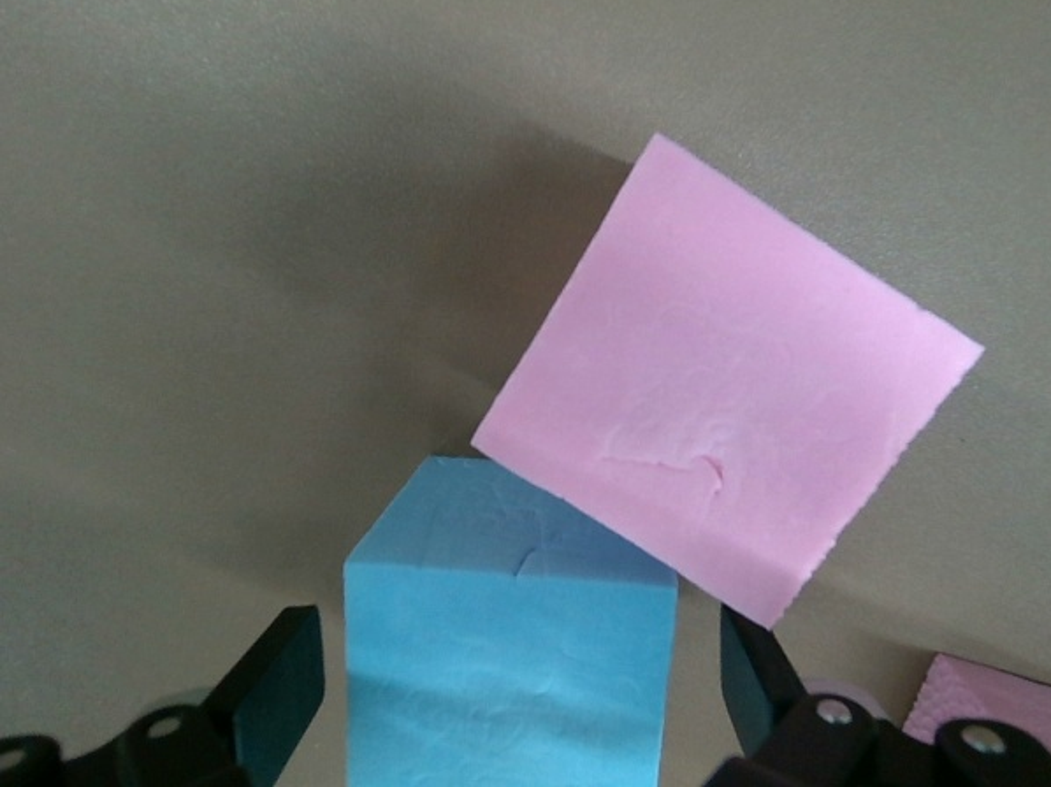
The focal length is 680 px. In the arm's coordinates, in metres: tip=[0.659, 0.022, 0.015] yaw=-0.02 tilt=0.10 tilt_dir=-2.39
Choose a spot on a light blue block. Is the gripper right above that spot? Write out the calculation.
Light blue block: pixel (510, 624)
Where the gripper would land: (521, 615)
Offset right in the picture ≈ 0.004 m
Offset up in the picture ≈ 0.020 m
Picture right, in the arm's axes = (cos(yaw), sin(yaw)) = (cos(-0.02), sin(-0.02)) = (1.000, -0.020)
Picture up, in the arm's axes = (-sin(yaw), cos(yaw)) = (0.020, 1.000)
Move = offset right × picture right + offset up × picture up = 0.004 × (1.000, -0.020) + 0.020 × (0.020, 1.000) = (0.004, 0.020) m
Goal = tip + move = (0.659, 0.022) + (0.004, 0.020) = (0.663, 0.042) m
Length of the move = √(0.004² + 0.020²) = 0.02040 m
Lined up (within 0.02 m)? 0.02040 ≥ 0.02, so no
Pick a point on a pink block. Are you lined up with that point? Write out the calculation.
Pink block: pixel (721, 387)
Where the gripper would land: (521, 615)
Offset right in the picture ≈ 0.040 m
Offset up in the picture ≈ 0.065 m
Picture right, in the arm's axes = (cos(yaw), sin(yaw)) = (cos(-0.02), sin(-0.02)) = (1.000, -0.020)
Picture up, in the arm's axes = (-sin(yaw), cos(yaw)) = (0.020, 1.000)
Move = offset right × picture right + offset up × picture up = 0.040 × (1.000, -0.020) + 0.065 × (0.020, 1.000) = (0.041, 0.064) m
Goal = tip + move = (0.659, 0.022) + (0.041, 0.064) = (0.700, 0.086) m
Length of the move = √(0.041² + 0.064²) = 0.076 m
Lined up (within 0.02 m)? 0.076 ≥ 0.02, so no
